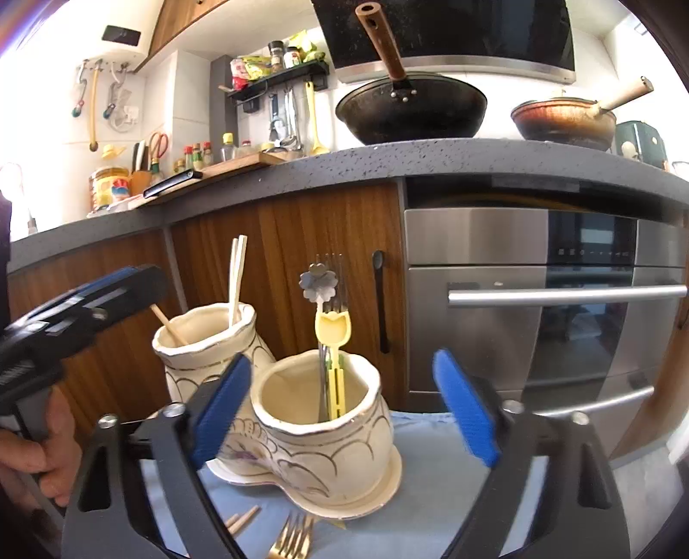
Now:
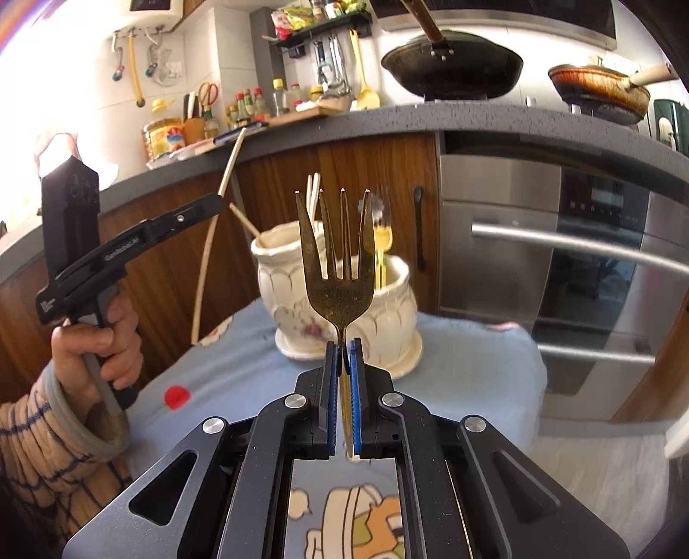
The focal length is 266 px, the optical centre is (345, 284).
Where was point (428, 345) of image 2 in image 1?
[408, 459]
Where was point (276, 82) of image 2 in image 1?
[226, 136]
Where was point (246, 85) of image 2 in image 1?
[197, 139]
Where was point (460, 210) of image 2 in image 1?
[431, 276]
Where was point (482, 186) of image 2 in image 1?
[457, 244]
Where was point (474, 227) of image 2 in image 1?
[451, 295]
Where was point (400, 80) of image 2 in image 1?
[356, 130]
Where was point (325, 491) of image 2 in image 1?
out of view
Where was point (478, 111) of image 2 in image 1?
[452, 149]
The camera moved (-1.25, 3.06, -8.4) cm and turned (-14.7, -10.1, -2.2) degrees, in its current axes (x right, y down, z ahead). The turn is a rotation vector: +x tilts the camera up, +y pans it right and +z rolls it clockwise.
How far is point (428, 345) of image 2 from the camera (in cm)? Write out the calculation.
In image 1: (408, 459)
Lens distortion: too large to triangulate
Depth by eye: about 30.3 cm
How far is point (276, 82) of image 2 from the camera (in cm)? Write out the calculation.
In image 1: (226, 136)
Lens distortion: too large to triangulate
Depth by eye: about 71.6 cm
